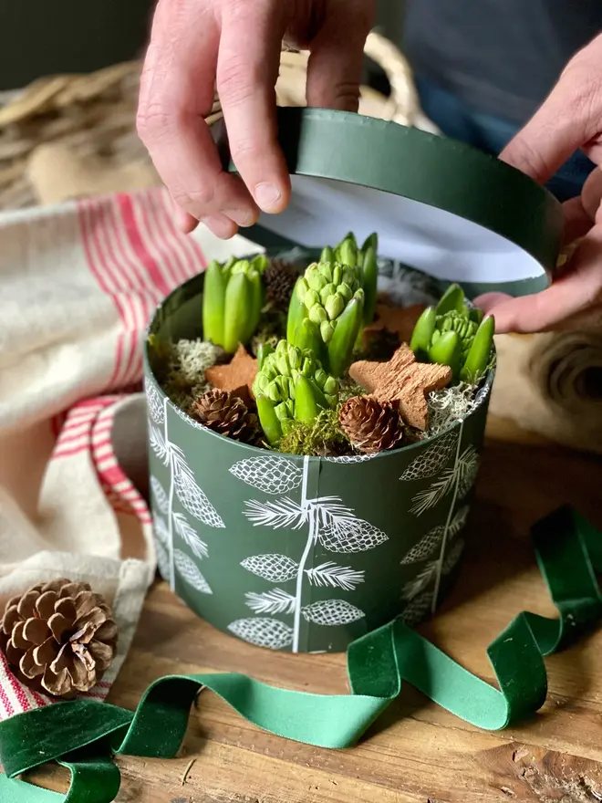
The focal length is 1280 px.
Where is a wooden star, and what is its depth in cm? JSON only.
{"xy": [402, 383], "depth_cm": 66.8}
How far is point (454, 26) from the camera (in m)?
0.92
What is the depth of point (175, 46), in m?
0.65
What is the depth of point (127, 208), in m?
0.93
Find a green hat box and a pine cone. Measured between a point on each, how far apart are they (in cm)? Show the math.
Green hat box: pixel (342, 506), depth ≈ 65.1 cm
Pine cone: pixel (227, 416), depth ≈ 65.8 cm
Gap in the image plane ≈ 7.4 cm
Depth gap = 65.8 - 65.1 = 0.7 cm
Total distance = √(gap in the image plane² + depth gap²) = √(7.4² + 0.7²) = 7.4 cm
